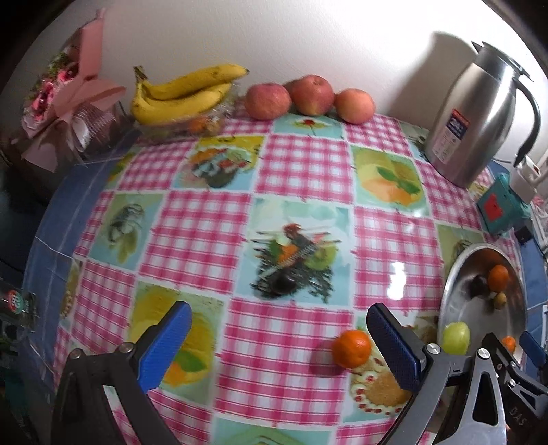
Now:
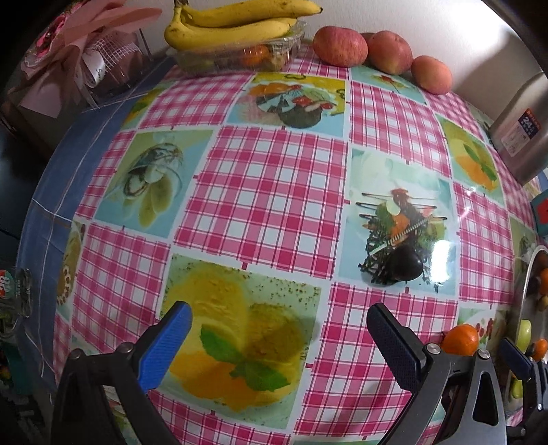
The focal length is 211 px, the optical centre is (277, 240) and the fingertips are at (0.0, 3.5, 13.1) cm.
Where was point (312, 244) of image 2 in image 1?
[218, 272]
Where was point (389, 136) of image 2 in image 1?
[290, 180]
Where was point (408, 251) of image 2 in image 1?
[285, 273]
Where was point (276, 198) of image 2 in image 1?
[198, 242]
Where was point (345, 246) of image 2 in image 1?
[241, 272]
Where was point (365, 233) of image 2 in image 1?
[257, 262]
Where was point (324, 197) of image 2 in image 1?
[228, 239]
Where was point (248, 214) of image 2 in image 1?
[181, 254]
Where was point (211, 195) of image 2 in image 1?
[160, 242]
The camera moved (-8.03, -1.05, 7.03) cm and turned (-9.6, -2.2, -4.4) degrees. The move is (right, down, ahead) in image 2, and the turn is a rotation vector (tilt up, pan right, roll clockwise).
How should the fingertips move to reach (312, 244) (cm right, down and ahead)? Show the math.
Same point in image 1: (218, 272)
Lens distortion: small
With the camera's turn undone = (218, 272) rotated by (9.6, 2.2, 4.4) degrees = (226, 232)
Parallax in x = 226 - 312 = -86 px
Pixels from centre = 226 - 277 = -51 px
Depth = (focal length × move right - pixels from centre × move ahead) / parallax = (211 × (-8.03) - (-51) × 7.03) / (-86) = (-1694.33 - (-358.53)) / (-86) = -1335.8 / (-86) = 15.5 cm
Right of the camera = (x - centre x) × depth / focal length = (312 - 277) × 15.5 / 211 = 2.6 cm
Down from the camera = (y - centre y) × depth / focal length = (244 - 240) × 15.5 / 211 = 0.3 cm
From the fingertips = (right, down, depth) - fingertips = (2.6, 0.3, 15.5) - (0.0, 3.5, 13.1) = (2.6, -3.2, 2.4) cm
Between the fingers? no
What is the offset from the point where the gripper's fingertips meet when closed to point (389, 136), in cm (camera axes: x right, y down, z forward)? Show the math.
Same point in image 1: (290, 180)
Lens distortion: too large to triangulate
Depth by eye ≈ 17.3 cm
Right of the camera ≈ 11.4 cm
Down from the camera ≈ -10.7 cm
From the fingertips = (right, down, depth) - fingertips = (11.4, -10.7, 17.3) - (0.0, 3.5, 13.1) = (11.4, -14.2, 4.2) cm
Between the fingers? no
